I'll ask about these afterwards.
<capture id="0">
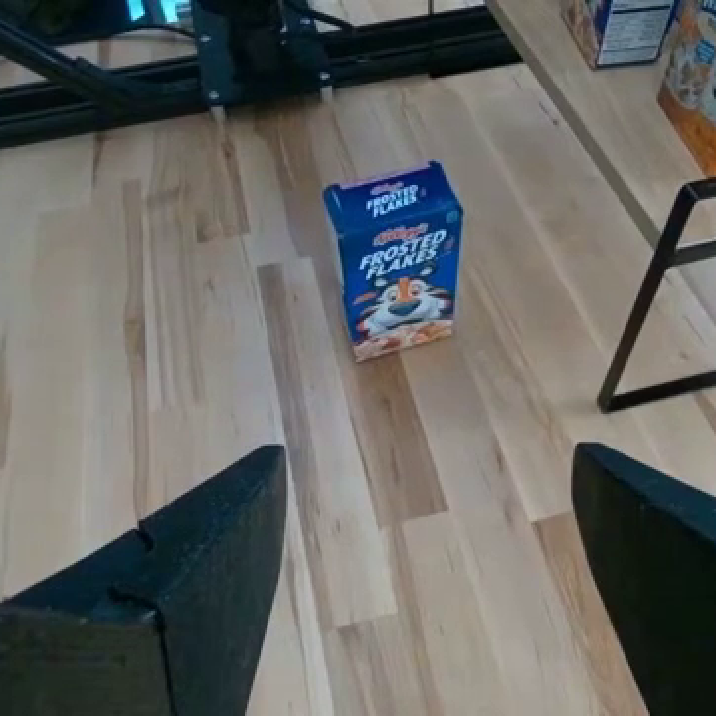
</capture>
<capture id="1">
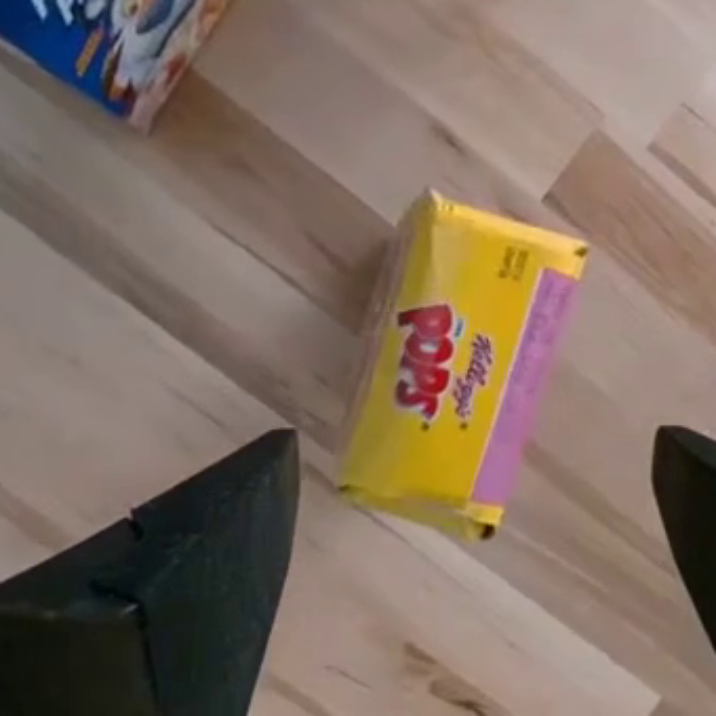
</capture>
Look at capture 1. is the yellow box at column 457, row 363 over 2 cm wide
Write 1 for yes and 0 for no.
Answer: 1
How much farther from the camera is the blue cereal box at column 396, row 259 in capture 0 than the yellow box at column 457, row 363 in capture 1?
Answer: 23.3 cm
